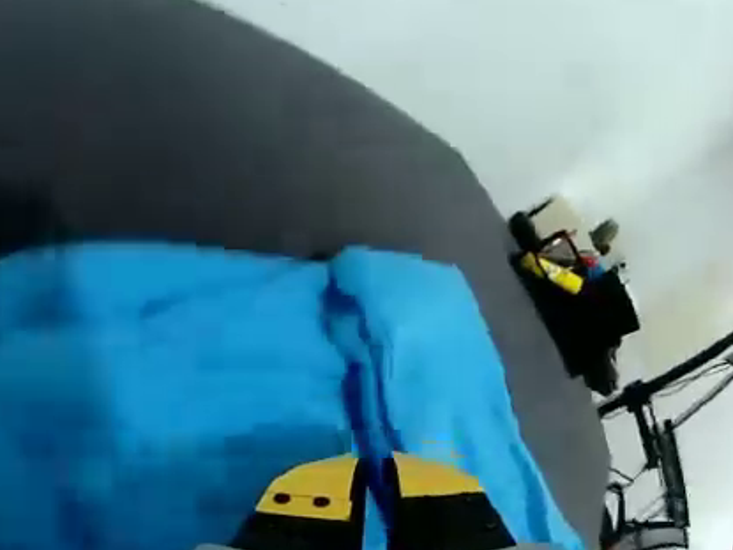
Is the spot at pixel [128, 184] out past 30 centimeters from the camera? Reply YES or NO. NO.
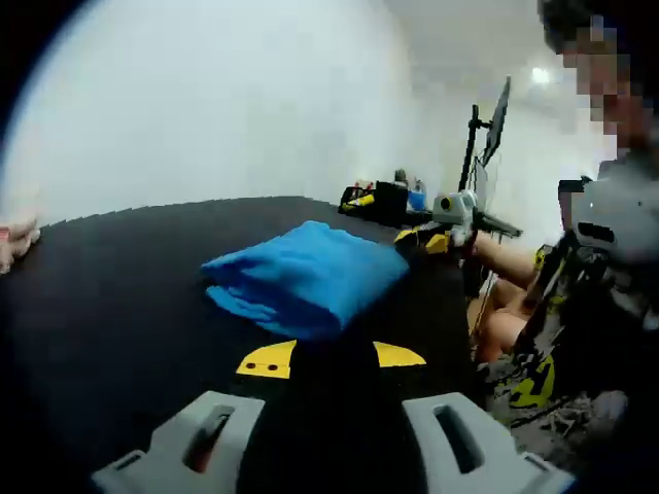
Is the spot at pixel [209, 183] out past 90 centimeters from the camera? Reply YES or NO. NO.
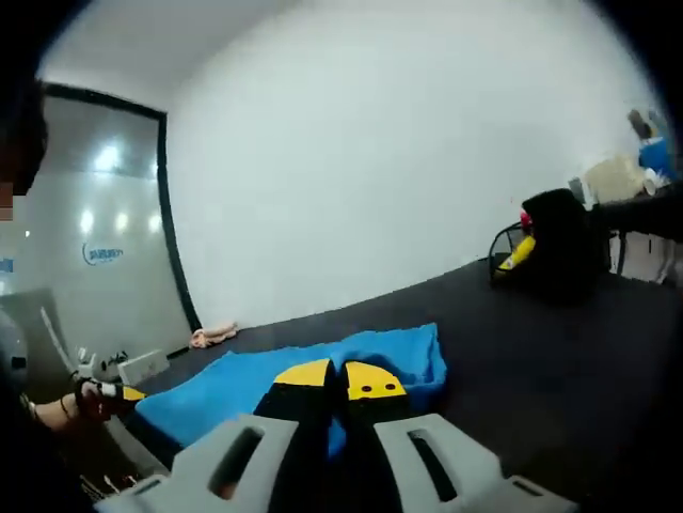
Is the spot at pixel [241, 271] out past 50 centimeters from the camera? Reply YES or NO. YES.
